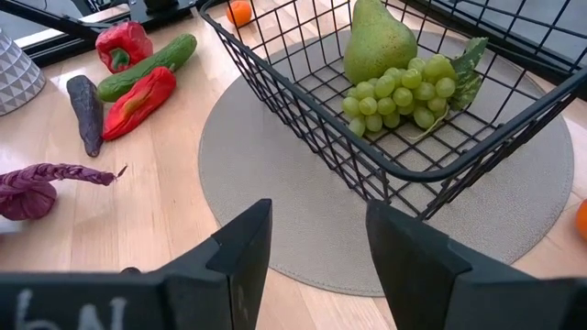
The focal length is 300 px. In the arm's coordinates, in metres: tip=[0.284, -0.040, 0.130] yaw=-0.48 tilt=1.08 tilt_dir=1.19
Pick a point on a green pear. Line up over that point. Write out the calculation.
Green pear: pixel (382, 47)
Going straight down, the gripper lands at: (347, 311)
Gap right in the picture ≈ 0.062 m
Gap up in the picture ≈ 0.214 m
Picture right, in the arm's axes = (cos(yaw), sin(yaw)) = (cos(-0.48), sin(-0.48)) = (0.887, -0.462)
Picture up, in the arm's axes = (-sin(yaw), cos(yaw)) = (0.462, 0.887)
Move = gap right × picture right + gap up × picture up = 0.062 × (0.887, -0.462) + 0.214 × (0.462, 0.887) = (0.154, 0.161) m
Goal = tip + move = (0.284, -0.040) + (0.154, 0.161) = (0.438, 0.121) m
Length of the move = √(0.154² + 0.161²) = 0.223 m
Lined up before moving (within 0.02 m)? 0.223 ≥ 0.02, so no
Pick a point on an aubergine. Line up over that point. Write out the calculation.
Aubergine: pixel (83, 91)
Going straight down, the gripper lands at: (347, 311)
Gap right in the picture ≈ -0.325 m
Gap up in the picture ≈ 0.284 m
Picture right, in the arm's axes = (cos(yaw), sin(yaw)) = (cos(-0.48), sin(-0.48)) = (0.887, -0.462)
Picture up, in the arm's axes = (-sin(yaw), cos(yaw)) = (0.462, 0.887)
Move = gap right × picture right + gap up × picture up = -0.325 × (0.887, -0.462) + 0.284 × (0.462, 0.887) = (-0.157, 0.402) m
Goal = tip + move = (0.284, -0.040) + (-0.157, 0.402) = (0.127, 0.362) m
Length of the move = √((-0.157)² + 0.402²) = 0.432 m
Lined up before moving (within 0.02 m)? 0.432 ≥ 0.02, so no
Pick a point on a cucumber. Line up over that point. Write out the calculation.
Cucumber: pixel (171, 56)
Going straight down, the gripper lands at: (347, 311)
Gap right in the picture ≈ -0.213 m
Gap up in the picture ≈ 0.346 m
Picture right, in the arm's axes = (cos(yaw), sin(yaw)) = (cos(-0.48), sin(-0.48)) = (0.887, -0.462)
Picture up, in the arm's axes = (-sin(yaw), cos(yaw)) = (0.462, 0.887)
Move = gap right × picture right + gap up × picture up = -0.213 × (0.887, -0.462) + 0.346 × (0.462, 0.887) = (-0.029, 0.405) m
Goal = tip + move = (0.284, -0.040) + (-0.029, 0.405) = (0.255, 0.365) m
Length of the move = √((-0.029)² + 0.405²) = 0.406 m
Lined up before moving (within 0.02 m)? 0.406 ≥ 0.02, so no
